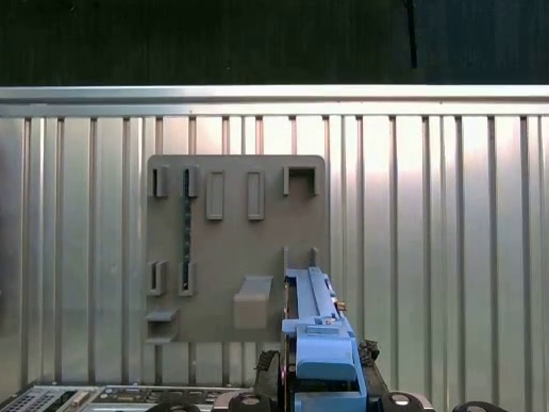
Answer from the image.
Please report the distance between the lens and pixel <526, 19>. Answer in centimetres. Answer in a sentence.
The camera sees pixel <526, 19> at a depth of 128.0 cm.
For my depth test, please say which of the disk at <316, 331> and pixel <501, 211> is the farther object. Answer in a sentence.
Comparing pixel <501, 211> and the disk at <316, 331>, the more distant object is pixel <501, 211>.
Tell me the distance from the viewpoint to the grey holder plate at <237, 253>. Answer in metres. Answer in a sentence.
The camera is separated from the grey holder plate at <237, 253> by 0.491 m.
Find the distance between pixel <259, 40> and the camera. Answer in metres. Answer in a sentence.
Measured from the camera, pixel <259, 40> is 1.295 m away.
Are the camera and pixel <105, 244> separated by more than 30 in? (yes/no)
no
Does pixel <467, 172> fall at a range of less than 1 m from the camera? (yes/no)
yes
